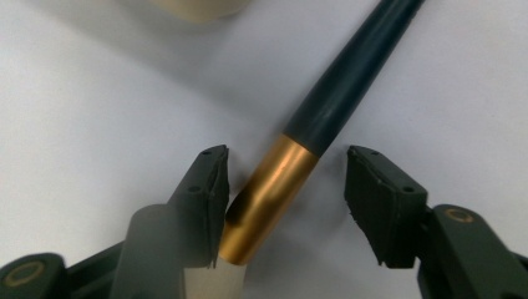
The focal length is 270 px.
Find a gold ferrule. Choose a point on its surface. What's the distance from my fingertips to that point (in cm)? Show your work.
Where the fingertips would meet: pixel (284, 164), depth ~ 11.2 cm
Gold ferrule: pixel (259, 206), depth ~ 9.2 cm
Forward = object depth - fingertip depth = 9.2 - 11.2 = -2.0 cm
Right of the fingertips ~ -1.0 cm
Down from the fingertips ~ 1.3 cm
Straight-line distance = sqrt(forward**2 + right**2 + down**2) = sqrt((-2.0)**2 + (-1.0)**2 + 1.3**2) = 2.6 cm
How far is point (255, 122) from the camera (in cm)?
10.6
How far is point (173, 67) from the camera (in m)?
0.105
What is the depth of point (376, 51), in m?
0.090
